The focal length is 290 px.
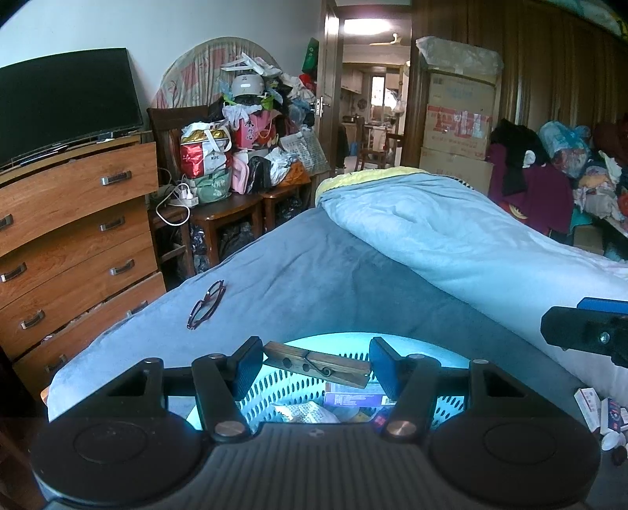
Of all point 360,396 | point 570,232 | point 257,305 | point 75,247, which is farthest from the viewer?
point 570,232

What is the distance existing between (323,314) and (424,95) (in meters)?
1.618

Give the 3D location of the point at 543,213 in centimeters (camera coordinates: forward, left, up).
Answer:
(127.7, -125.7, 32.3)

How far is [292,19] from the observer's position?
1763mm

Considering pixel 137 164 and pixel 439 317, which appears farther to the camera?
pixel 137 164

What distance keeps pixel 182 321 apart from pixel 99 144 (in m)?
0.771

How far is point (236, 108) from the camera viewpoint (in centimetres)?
146.2

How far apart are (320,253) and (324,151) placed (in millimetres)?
1721

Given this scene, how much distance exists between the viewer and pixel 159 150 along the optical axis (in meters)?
1.278

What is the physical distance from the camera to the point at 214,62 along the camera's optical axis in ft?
4.523

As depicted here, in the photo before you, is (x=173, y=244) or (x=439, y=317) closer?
(x=439, y=317)

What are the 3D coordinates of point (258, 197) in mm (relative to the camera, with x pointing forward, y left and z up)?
(1526, 333, 393)

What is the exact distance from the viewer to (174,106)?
50.67 inches

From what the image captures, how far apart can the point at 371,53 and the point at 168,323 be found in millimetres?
4808

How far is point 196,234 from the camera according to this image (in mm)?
1311

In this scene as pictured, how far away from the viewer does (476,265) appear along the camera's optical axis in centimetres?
59.3

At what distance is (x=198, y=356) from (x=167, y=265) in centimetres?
107.7

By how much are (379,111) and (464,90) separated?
12.255 ft

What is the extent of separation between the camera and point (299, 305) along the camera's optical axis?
1.878ft

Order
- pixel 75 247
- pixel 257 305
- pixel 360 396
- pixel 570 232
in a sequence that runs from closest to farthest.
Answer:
pixel 360 396 < pixel 257 305 < pixel 75 247 < pixel 570 232

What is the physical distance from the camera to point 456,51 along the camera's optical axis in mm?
1204

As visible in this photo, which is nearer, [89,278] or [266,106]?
[89,278]

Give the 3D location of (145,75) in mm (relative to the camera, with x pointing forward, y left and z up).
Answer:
(1064, 907, 1012)
